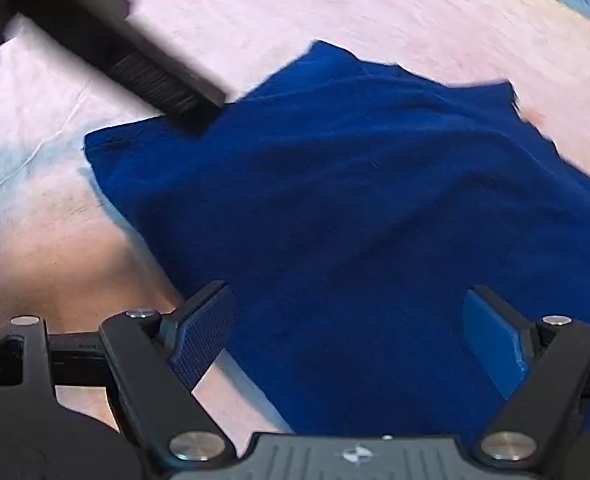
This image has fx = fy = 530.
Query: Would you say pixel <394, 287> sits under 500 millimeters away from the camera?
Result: Yes
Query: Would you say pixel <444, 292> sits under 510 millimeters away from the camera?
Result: Yes
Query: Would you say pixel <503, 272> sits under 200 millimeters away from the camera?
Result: No
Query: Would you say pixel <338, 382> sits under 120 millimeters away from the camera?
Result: No
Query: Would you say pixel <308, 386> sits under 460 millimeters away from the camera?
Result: Yes
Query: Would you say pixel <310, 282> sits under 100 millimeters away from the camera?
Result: No
